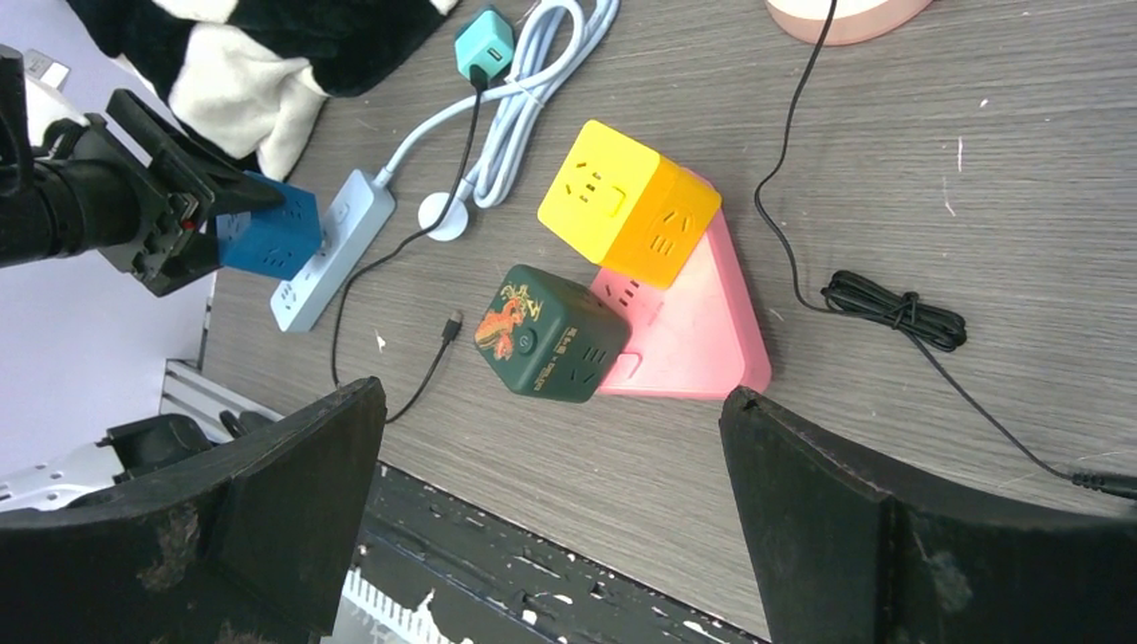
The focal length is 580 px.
Could you work out how the white power strip at pixel (361,208) must move to reach the blue plug-in socket block at pixel (270,240), in terms of the camera's left/right, up/down and forward/back? Use centimetres. Positive means left and down and forward.
=> 6.0, 3.3, -3.6
Please state whether the green cube at pixel (550,336) is down or up from the white power strip in the image frame.
=> down
If the green cube at pixel (550,336) were slid to the yellow cube adapter, which way would it move in the image, down or up?
=> up
Does the yellow cube adapter lie farther from the camera than the blue plug-in socket block at pixel (270,240), or closer to it?
=> closer
In the picture, is the blue plug-in socket block at pixel (270,240) further left or further right than the yellow cube adapter?
=> left
Getting the green cube at pixel (550,336) to the white power strip means moving it which way on screen, right or left?
=> left
Is the green cube at pixel (550,336) supposed to come closer to the camera or go farther from the camera to get to the blue plug-in socket block at pixel (270,240)?
=> farther
Is the yellow cube adapter less than 9.4 cm wide from edge to edge? True or false?
=> true
